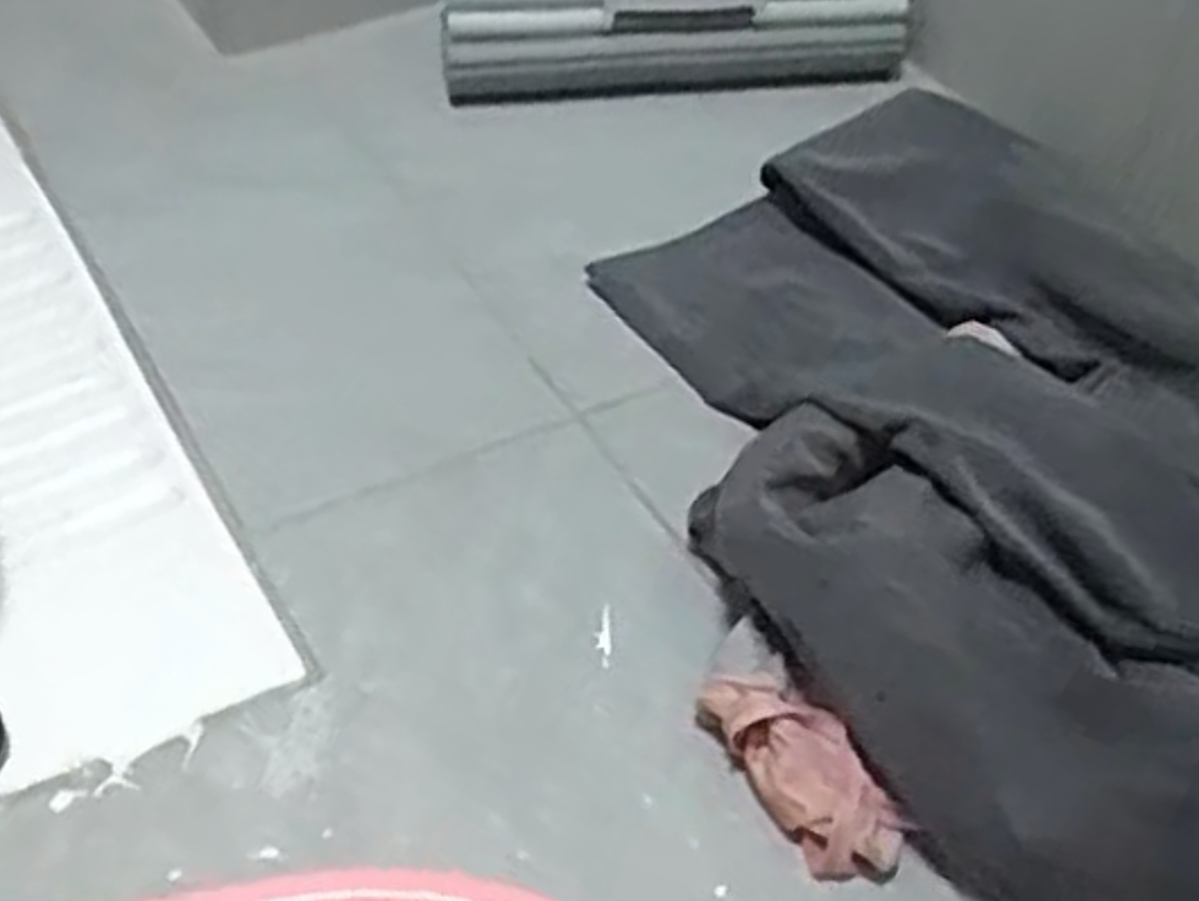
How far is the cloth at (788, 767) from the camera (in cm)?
66.5
